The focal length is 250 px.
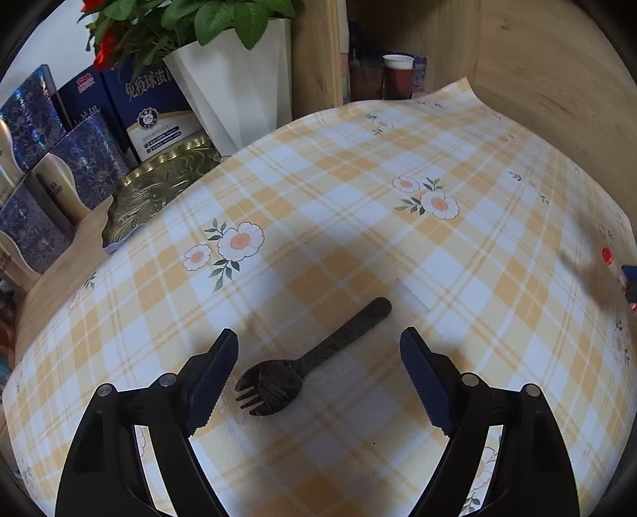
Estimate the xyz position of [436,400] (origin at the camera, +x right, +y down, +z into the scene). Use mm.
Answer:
(42, 48, 70)

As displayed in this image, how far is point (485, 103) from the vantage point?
0.45m

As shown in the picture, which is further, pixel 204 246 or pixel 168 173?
pixel 168 173

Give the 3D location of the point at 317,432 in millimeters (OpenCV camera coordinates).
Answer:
(0, 89, 107)

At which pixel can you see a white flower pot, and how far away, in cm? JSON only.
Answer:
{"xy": [235, 79], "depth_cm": 21.0}

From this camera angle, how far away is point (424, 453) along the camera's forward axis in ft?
0.30

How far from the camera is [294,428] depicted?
109mm

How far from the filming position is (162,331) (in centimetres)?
14.5

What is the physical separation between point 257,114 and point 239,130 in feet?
0.11

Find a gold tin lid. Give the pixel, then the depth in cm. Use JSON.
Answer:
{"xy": [163, 187], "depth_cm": 30.6}

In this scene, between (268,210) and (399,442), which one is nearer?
(399,442)

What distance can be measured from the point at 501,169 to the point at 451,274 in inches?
8.30

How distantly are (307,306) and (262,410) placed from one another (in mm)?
70

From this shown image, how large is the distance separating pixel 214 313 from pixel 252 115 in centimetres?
25.0

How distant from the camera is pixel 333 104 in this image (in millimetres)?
295

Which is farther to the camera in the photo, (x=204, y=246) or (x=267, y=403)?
(x=204, y=246)

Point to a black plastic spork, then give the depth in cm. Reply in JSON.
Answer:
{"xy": [301, 362], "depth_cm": 13.0}

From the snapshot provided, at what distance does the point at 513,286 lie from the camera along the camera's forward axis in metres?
0.14

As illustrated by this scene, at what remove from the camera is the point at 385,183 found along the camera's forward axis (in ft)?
0.71

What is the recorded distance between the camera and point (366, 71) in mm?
360

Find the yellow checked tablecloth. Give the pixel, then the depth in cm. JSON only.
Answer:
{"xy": [358, 222], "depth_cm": 19.0}
